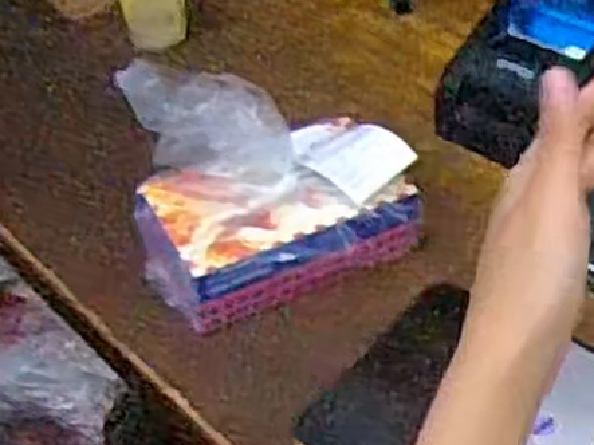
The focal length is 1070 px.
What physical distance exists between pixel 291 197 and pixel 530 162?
1.190ft

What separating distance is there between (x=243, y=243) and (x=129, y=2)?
1.212ft

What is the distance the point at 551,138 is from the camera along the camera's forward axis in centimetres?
41.3

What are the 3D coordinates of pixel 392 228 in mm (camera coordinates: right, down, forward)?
(68, 4, 753)

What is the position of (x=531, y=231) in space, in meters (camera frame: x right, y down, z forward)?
(0.090, 0.003, 0.403)

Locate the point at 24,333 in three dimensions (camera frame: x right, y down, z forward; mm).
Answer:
(-334, 136, 1348)

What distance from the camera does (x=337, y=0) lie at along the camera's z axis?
110.9cm

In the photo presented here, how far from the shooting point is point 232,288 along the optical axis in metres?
0.72

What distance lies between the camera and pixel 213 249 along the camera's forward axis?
0.74 meters

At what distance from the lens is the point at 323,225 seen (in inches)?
30.01

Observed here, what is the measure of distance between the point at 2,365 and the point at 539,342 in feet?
3.47

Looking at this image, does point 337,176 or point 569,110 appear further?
point 337,176

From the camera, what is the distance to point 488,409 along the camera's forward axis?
390 millimetres

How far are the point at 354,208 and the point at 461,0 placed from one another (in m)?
0.41

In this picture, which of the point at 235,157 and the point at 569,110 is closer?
the point at 569,110

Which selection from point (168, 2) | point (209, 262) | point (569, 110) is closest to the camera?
point (569, 110)

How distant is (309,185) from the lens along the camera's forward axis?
0.77 m

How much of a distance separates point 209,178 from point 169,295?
0.09 meters

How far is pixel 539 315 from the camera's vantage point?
1.301 feet

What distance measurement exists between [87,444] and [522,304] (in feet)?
3.54

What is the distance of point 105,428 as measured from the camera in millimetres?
1388

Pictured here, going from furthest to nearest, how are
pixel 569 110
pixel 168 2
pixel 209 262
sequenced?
pixel 168 2, pixel 209 262, pixel 569 110

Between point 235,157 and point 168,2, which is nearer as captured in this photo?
point 235,157
